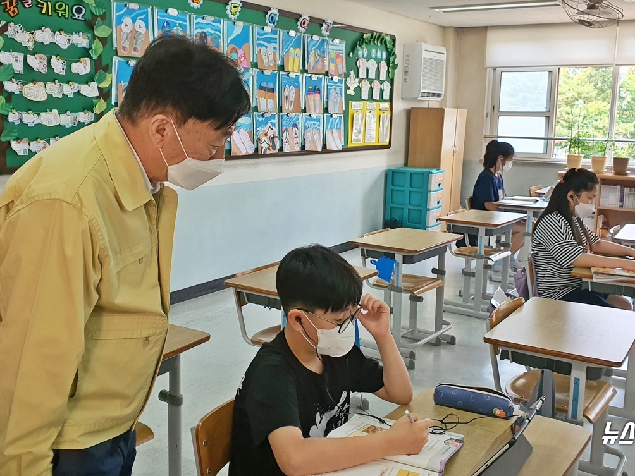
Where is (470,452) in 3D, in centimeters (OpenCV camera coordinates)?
(32, 46, 135)

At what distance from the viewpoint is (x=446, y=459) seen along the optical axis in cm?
126

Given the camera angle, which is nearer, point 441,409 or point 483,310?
point 441,409

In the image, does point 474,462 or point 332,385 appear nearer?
point 474,462

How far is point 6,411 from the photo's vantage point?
97 centimetres

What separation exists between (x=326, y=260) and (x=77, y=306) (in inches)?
27.6

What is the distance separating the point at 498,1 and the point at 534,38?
1.83m

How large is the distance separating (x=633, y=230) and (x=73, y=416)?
172 inches

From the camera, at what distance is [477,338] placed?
4297 millimetres

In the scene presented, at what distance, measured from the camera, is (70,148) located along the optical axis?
104 cm

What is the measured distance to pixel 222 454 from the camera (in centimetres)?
146

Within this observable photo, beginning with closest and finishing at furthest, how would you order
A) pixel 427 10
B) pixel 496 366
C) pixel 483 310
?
pixel 496 366, pixel 483 310, pixel 427 10

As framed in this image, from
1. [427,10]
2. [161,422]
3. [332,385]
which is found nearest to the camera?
[332,385]

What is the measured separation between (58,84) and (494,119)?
6342 millimetres

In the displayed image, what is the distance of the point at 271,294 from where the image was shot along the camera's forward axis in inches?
112

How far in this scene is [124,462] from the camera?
121 cm

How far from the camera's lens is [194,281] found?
507 cm

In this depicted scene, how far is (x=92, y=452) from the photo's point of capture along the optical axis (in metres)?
1.07

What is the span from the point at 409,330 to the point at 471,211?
1.50 metres

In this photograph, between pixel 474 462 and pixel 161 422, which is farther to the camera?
pixel 161 422

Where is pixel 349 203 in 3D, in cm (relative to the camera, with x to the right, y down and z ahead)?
(35, -38, 701)

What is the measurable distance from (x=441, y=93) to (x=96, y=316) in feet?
25.5

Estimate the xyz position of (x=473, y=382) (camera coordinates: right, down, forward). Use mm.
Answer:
(859, 794, 3516)
